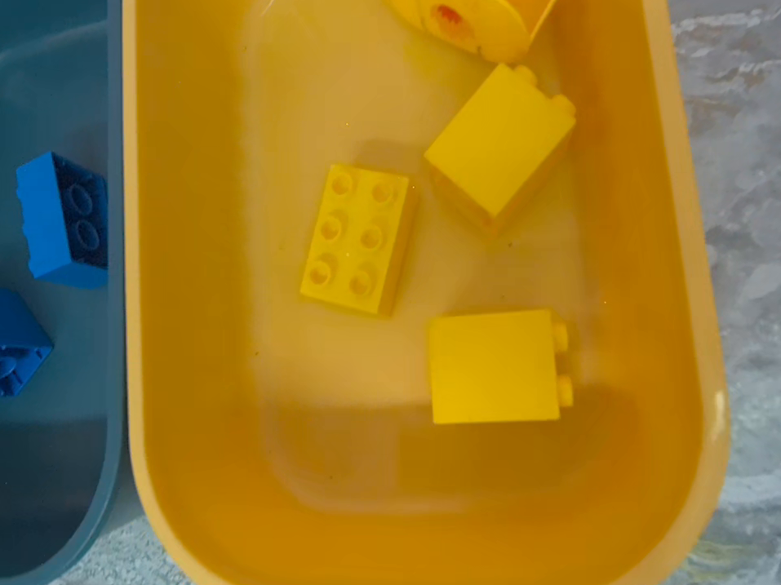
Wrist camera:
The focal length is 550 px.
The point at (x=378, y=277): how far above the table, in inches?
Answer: 0.9 in
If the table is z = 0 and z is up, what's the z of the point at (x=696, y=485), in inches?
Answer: 2.6 in
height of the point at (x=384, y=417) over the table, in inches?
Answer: 0.0 in
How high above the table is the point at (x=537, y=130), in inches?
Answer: 1.3 in
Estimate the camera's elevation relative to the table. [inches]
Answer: 8.4 in
